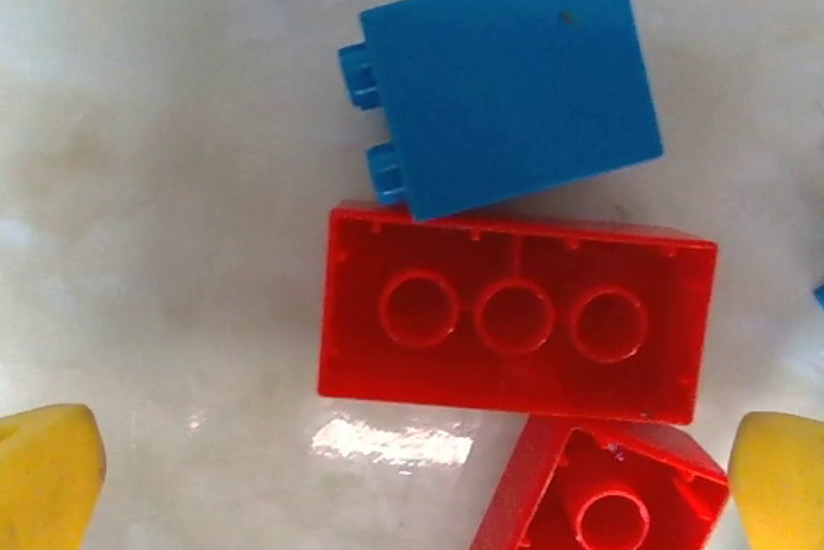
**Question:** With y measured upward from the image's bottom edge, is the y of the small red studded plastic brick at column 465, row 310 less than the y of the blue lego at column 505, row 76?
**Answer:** yes

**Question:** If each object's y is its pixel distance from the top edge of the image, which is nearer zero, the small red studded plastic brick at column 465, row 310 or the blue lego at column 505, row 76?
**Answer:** the blue lego

